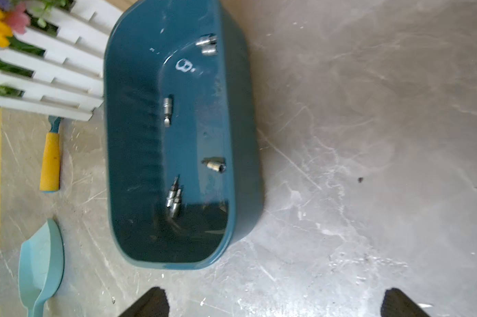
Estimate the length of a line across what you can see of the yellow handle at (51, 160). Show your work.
Actual span ≈ 10.1 cm
Edges: (48, 191), (54, 133)
Span in the image = √((54 - 48)² + (191 - 133)²) = 58 px
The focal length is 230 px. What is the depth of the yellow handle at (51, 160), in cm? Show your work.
Depth = focal length × actual span / span in the image = 230 × 10.1 / 58 = 40.1 cm
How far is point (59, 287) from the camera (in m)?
0.42
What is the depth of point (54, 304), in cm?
42.9
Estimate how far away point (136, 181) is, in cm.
26.9
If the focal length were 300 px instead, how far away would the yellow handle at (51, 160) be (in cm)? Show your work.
Depth = focal length × actual span / span in the image = 300 × 10.1 / 58 = 52.2 cm
